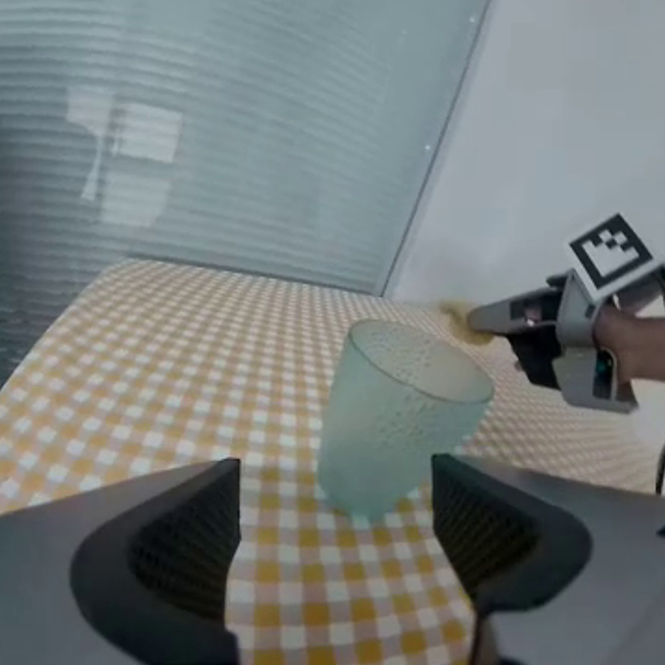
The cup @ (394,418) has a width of 0.061 metres.
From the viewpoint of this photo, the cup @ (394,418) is 0.106 metres away.
